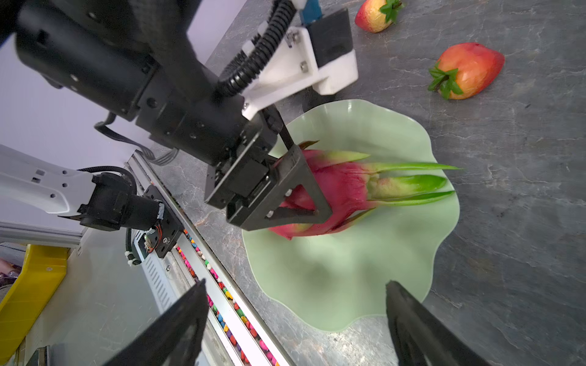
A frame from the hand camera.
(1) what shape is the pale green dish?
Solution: round with a wavy edge
(2) Of the spot at pixel column 320, row 108 and the strawberries @ column 377, row 15, which sits deeper in the scene?
Solution: The strawberries @ column 377, row 15
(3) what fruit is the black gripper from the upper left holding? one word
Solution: Dragonfruit
(4) What distance is the spot at pixel column 182, row 338 from the camera at?
Solution: About 79 mm
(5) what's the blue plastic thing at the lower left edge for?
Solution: The plastic thing at the lower left edge is yellow, not blue, and its use isn't clear from here.
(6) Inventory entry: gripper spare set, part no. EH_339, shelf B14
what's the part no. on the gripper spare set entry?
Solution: EH_339
